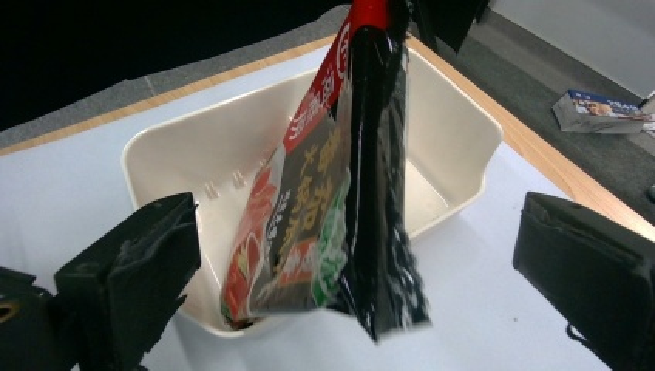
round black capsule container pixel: No round black capsule container in this image
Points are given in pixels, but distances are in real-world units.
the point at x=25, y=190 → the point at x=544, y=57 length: 181.3cm
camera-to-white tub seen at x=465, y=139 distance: 26.2cm
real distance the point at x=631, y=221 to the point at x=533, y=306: 16.1cm
